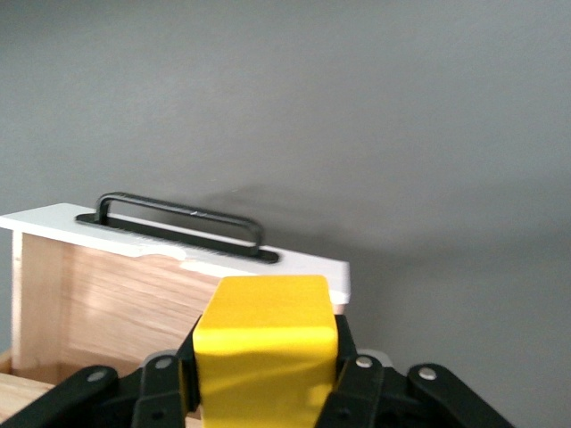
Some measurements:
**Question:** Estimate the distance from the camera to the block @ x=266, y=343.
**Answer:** 12.0 cm

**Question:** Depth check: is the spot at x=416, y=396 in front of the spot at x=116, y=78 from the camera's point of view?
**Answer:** Yes

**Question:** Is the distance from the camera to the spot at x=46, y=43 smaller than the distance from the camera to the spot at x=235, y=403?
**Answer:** No

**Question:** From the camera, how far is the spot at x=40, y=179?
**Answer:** 48.7 cm

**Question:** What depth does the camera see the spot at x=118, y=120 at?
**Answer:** 45.3 cm

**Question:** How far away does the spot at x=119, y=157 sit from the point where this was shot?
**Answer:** 46.5 cm

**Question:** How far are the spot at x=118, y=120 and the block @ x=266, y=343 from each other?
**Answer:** 43.2 cm

